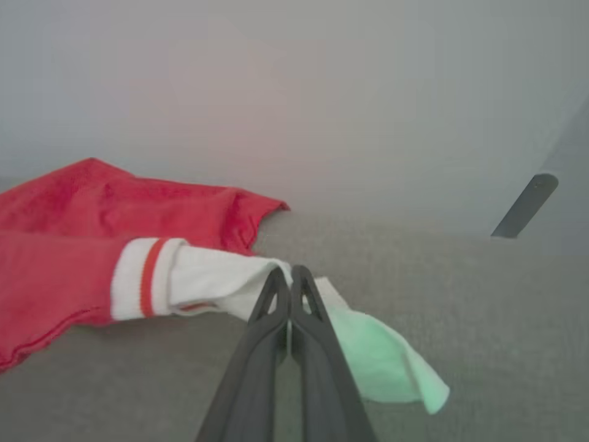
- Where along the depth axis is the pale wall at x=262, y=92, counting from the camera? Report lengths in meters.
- 0.344 m
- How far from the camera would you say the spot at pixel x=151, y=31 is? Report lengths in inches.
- 12.2 in
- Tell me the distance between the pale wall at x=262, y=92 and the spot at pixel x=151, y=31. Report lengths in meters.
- 0.130 m
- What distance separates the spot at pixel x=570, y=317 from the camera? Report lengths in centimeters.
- 21.3 cm
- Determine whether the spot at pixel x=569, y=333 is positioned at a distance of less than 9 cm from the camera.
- no
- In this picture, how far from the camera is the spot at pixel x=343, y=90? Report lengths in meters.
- 0.328 m
